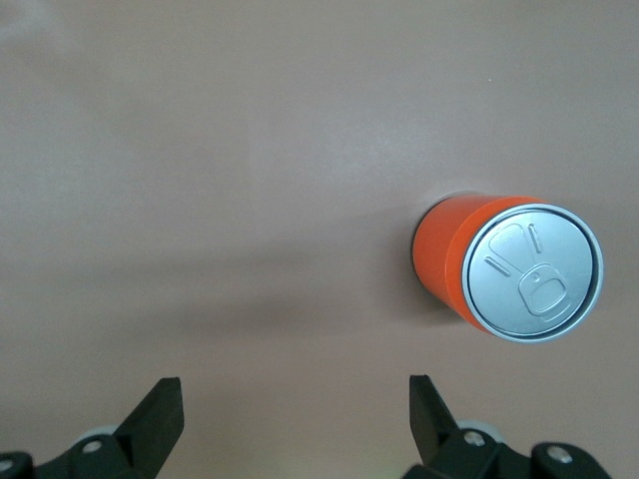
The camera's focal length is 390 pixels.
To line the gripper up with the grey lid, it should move 25.7 centimeters to the right and 0.1 centimeters up.
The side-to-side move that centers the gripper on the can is 23.4 centimeters to the right.
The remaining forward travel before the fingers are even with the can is 27.8 centimeters.
